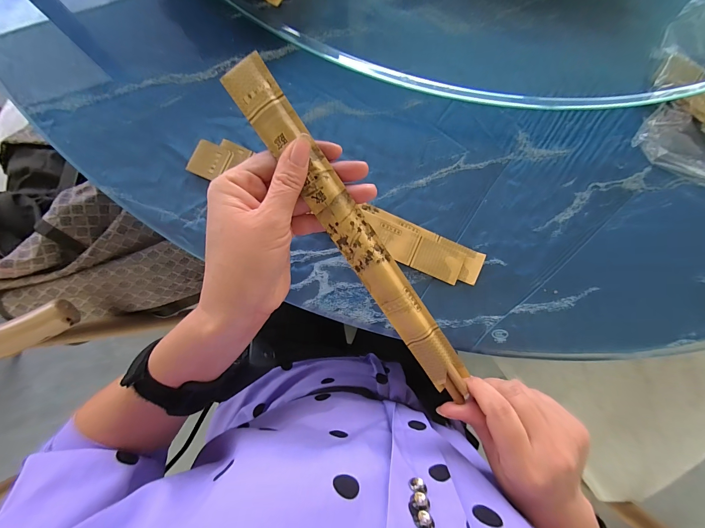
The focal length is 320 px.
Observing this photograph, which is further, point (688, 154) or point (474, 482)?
point (688, 154)

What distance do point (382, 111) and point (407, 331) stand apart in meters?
0.213

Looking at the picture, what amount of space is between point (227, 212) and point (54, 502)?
0.215 m

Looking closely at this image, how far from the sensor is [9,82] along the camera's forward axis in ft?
0.990

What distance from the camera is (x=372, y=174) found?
0.305 m

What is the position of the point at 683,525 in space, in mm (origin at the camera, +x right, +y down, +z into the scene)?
(1010, 797, 974)

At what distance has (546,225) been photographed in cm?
30.1

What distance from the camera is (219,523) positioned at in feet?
0.552

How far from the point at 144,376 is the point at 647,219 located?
0.453 metres

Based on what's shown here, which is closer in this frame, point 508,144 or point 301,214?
point 301,214

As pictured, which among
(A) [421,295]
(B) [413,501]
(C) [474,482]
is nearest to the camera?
(B) [413,501]

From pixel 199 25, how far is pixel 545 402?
2.057 ft

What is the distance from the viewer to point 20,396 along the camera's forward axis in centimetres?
101.0

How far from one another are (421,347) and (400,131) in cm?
20.4

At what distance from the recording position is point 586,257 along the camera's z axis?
0.301 metres

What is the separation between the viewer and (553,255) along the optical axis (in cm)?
30.0

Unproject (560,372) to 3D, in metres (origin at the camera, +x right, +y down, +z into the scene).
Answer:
(0.376, 0.196, 0.577)

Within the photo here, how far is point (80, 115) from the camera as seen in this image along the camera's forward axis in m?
0.300

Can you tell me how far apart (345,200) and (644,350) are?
0.314 metres

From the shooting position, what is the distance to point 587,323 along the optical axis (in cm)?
29.3

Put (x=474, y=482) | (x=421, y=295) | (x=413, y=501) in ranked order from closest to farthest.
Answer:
(x=413, y=501), (x=474, y=482), (x=421, y=295)

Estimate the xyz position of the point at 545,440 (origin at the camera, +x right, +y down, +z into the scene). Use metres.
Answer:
(0.126, 0.115, 0.208)
